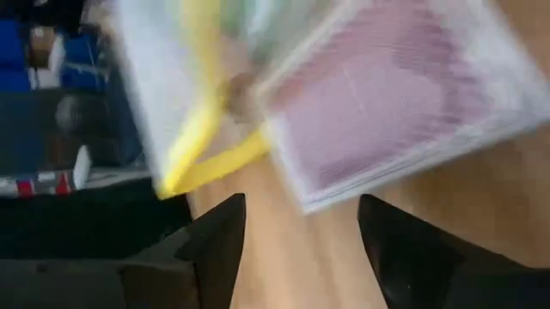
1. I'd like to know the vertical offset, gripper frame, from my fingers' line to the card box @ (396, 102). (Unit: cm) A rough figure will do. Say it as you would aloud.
Up: four centimetres.
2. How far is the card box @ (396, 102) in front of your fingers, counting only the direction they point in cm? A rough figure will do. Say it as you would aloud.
One centimetre.
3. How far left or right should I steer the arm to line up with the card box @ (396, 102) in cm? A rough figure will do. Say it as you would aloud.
Right: three centimetres.
